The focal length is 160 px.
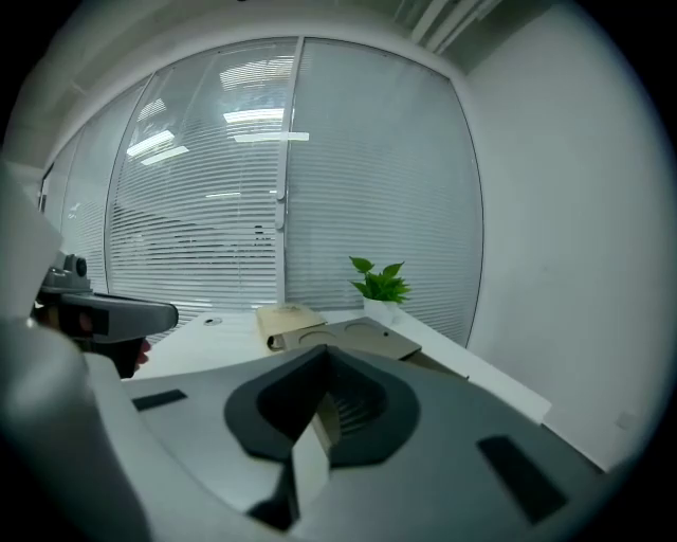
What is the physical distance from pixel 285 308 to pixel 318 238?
287 mm

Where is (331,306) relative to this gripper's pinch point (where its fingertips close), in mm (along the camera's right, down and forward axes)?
(-8, 100, 540)

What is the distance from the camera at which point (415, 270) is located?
0.696 m

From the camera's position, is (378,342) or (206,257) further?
(206,257)

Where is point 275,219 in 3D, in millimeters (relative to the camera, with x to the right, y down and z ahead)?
(-218, -181, 549)

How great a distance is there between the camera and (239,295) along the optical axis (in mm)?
566

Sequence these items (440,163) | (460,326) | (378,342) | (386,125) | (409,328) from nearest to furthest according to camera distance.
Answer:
(378,342) → (409,328) → (386,125) → (440,163) → (460,326)

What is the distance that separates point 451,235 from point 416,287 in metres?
0.341

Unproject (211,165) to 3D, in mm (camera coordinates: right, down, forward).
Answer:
(-508, -424, 487)

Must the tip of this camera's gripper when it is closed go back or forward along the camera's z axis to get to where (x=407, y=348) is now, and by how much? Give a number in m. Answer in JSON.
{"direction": "forward", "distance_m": 0.173}

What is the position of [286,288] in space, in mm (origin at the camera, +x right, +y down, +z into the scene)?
(-189, 74, 597)

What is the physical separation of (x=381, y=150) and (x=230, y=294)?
0.886 m

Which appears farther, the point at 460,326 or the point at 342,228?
the point at 460,326

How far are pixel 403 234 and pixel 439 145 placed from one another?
0.586 metres

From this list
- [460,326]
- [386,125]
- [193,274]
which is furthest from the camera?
[460,326]

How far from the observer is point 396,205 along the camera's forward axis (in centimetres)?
64.6

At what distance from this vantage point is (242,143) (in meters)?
0.501

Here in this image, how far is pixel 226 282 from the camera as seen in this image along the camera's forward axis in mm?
552

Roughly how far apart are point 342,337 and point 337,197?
50.9 centimetres

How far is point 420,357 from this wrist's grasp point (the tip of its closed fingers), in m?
0.273

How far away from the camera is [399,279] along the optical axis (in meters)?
0.469

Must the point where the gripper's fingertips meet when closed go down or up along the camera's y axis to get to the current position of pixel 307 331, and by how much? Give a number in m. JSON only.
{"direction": "down", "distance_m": 0.093}

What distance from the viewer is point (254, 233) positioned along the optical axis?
0.556m

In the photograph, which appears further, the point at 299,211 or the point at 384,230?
the point at 384,230

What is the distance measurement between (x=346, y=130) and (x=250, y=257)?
2.216 feet

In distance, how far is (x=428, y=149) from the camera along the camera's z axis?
64.3 centimetres

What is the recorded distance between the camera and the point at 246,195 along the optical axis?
53.5cm
